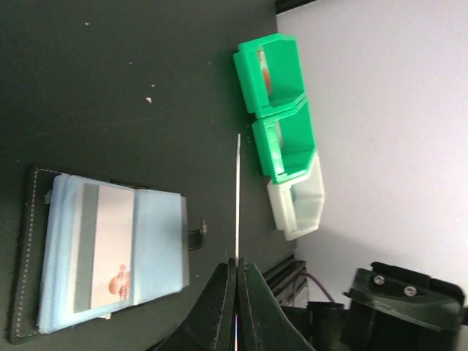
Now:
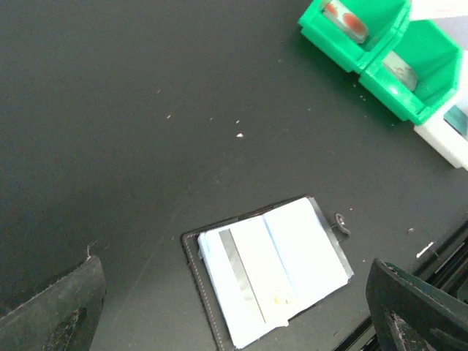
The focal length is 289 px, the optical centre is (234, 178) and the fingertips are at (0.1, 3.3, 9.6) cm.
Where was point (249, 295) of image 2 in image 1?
[86, 270]
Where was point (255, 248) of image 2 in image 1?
[115, 220]
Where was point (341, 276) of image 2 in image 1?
[176, 283]
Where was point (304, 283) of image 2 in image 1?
[145, 277]
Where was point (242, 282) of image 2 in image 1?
[84, 252]
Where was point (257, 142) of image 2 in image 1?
[160, 117]
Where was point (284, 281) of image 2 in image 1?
[127, 269]
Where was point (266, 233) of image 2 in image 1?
[132, 210]
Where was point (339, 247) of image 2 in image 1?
[187, 254]
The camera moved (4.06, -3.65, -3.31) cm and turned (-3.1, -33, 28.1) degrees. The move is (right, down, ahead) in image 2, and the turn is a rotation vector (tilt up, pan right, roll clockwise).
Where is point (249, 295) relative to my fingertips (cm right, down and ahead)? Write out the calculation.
In image 1: (86, 270)
Lens distortion: small
Corrected for the turn = (86, 270) rotated by (3.1, 33, -28.1) degrees = (309, 263)
Shift in x = 309 − 249 = 60 px
Pixels from centre = 309 − 234 = 75 px
Depth = (focal length × move right − pixels from centre × move ahead) ÷ shift = (289 × 4.06 − 75 × (-3.31)) ÷ 60 = (1173.34 − (-248.25)) ÷ 60 = 1421.59 ÷ 60 = 23.7 cm
Right of the camera = (x − centre x) × depth ÷ focal length = (249 − 234) × 23.7 ÷ 289 = 1.2 cm
Down from the camera = (y − centre y) × depth ÷ focal length = (295 − 178) × 23.7 ÷ 289 = 9.6 cm
Offset = (right, down, depth) − fingertips = (1.2, 9.6, 23.7) − (0.1, 3.3, 9.6) = (1.1, 6.3, 14.1) cm
Between the fingers? no
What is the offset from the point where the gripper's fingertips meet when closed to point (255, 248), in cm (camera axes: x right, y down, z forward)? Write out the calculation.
In image 1: (115, 220)
Lens distortion: small
Corrected for the turn = (115, 220) rotated by (3.1, 33, -28.1) degrees = (310, 212)
Shift in x = 310 − 255 = 55 px
Pixels from centre = 310 − 234 = 76 px
Depth = (focal length × move right − pixels from centre × move ahead) ÷ shift = (289 × 4.06 − 76 × (-3.31)) ÷ 55 = (1173.34 − (-251.56)) ÷ 55 = 1424.9 ÷ 55 = 25.9 cm
Right of the camera = (x − centre x) × depth ÷ focal length = (255 − 234) × 25.9 ÷ 289 = 1.9 cm
Down from the camera = (y − centre y) × depth ÷ focal length = (248 − 178) × 25.9 ÷ 289 = 6.3 cm
Offset = (right, down, depth) − fingertips = (1.9, 6.3, 25.9) − (0.1, 3.3, 9.6) = (1.8, 3.0, 16.3) cm
Between the fingers? no
